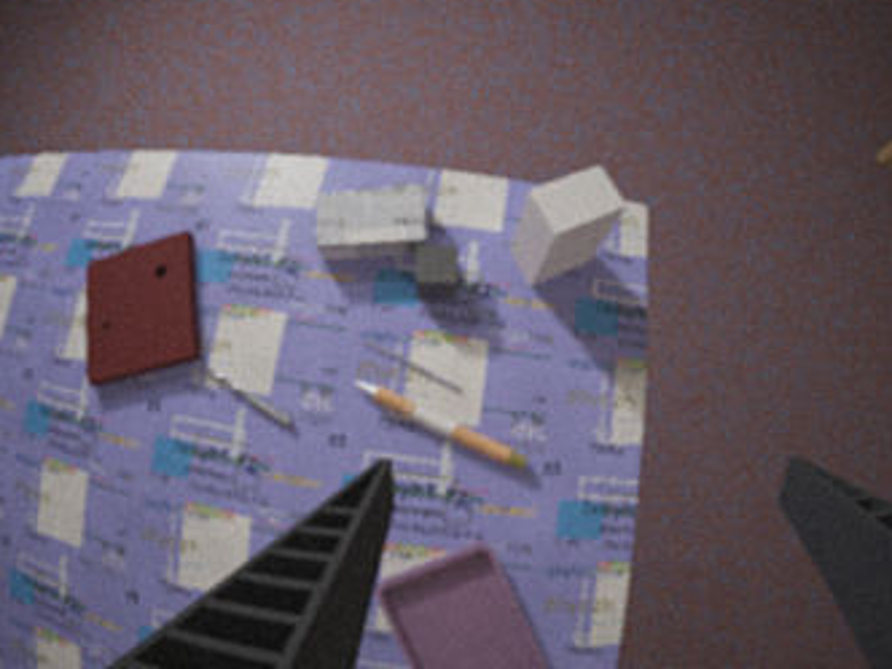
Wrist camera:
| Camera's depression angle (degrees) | 74 |
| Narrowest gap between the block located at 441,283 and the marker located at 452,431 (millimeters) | 74 |
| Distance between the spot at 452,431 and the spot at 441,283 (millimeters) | 104 |
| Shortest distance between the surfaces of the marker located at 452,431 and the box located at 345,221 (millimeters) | 99 |
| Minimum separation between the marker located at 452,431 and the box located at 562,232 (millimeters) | 121 |
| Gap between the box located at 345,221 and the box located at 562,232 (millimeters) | 66 |
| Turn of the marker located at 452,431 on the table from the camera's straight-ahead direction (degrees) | 68 |
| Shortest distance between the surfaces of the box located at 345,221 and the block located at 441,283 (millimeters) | 7 |
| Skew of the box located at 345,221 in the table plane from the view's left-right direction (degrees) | 4 |
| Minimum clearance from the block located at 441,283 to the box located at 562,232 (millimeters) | 44 |
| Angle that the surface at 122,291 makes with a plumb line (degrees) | 90 |
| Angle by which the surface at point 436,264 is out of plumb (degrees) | 90 |
